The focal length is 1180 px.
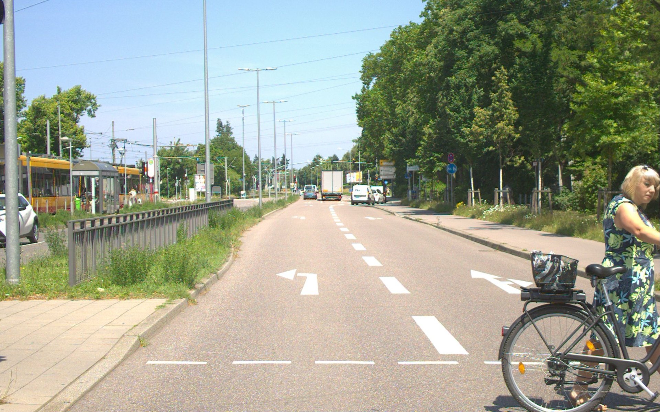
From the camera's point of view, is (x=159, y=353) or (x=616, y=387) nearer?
(x=616, y=387)

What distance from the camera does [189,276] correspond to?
15.9 meters

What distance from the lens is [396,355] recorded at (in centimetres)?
1055

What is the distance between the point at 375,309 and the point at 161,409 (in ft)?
22.0

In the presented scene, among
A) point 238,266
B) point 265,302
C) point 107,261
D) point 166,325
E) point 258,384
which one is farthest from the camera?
point 238,266

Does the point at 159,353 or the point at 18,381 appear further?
the point at 159,353

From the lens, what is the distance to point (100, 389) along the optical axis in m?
8.59

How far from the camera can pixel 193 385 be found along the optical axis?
29.2ft

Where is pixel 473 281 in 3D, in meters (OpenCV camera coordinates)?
(2.33, 1.26, 18.85)

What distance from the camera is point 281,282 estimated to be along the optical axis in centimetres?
1854

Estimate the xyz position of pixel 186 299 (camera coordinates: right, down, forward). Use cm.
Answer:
(-175, 120, 1462)

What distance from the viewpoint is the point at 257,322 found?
13.1 m

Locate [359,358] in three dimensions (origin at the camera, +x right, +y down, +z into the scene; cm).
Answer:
(27, 137, 1029)

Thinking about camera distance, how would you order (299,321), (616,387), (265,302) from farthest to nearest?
(265,302) → (299,321) → (616,387)

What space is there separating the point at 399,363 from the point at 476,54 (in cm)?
5102

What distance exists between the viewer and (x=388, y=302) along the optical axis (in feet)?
50.3

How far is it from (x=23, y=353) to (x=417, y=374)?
3.38m

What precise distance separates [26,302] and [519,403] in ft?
27.8

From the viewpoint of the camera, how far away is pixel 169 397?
8408 millimetres

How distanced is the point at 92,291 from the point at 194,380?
6153mm

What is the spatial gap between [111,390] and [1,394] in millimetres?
961

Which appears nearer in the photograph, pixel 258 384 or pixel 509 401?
pixel 509 401

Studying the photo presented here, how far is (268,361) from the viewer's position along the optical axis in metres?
10.3
